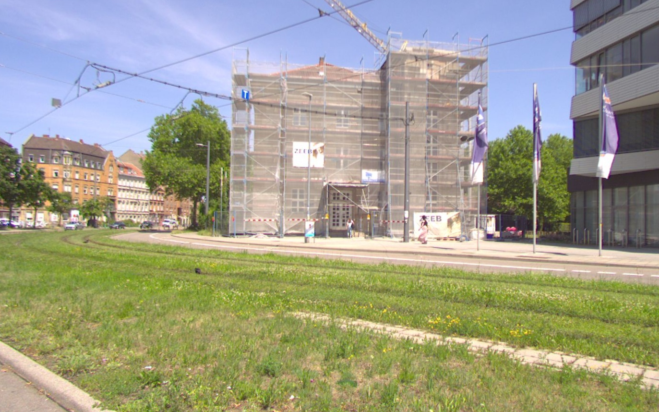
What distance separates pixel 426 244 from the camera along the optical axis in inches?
1083

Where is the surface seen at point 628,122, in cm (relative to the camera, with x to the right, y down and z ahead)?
(1835, -499, 2849)

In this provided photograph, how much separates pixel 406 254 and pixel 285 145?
21.3 metres

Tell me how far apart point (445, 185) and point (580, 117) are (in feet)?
35.8

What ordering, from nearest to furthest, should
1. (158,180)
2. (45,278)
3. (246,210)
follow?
(45,278) → (246,210) → (158,180)

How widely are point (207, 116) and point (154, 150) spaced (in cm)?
907

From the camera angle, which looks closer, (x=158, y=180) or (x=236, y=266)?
(x=236, y=266)

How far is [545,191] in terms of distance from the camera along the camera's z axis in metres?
58.5

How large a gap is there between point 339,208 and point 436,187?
27.1 feet

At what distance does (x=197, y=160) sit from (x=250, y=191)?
3119cm

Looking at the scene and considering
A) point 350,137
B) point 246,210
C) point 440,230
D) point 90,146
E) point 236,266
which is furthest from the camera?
point 350,137

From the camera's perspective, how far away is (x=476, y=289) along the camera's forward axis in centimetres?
890

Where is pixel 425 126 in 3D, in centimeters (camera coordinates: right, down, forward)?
(770, -613, 3776)

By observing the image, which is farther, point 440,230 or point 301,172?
point 301,172

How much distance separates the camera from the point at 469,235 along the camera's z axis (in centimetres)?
3697

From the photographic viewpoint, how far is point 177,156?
63.8 m

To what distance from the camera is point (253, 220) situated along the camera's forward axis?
37.3m

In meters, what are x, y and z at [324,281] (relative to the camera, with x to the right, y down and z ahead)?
(-0.10, 1.67, 10.89)

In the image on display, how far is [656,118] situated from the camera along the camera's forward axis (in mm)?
27311

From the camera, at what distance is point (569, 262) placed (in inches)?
642

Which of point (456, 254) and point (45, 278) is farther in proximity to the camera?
point (456, 254)

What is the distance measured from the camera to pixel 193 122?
6221cm

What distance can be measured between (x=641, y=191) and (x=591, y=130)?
16.1 feet
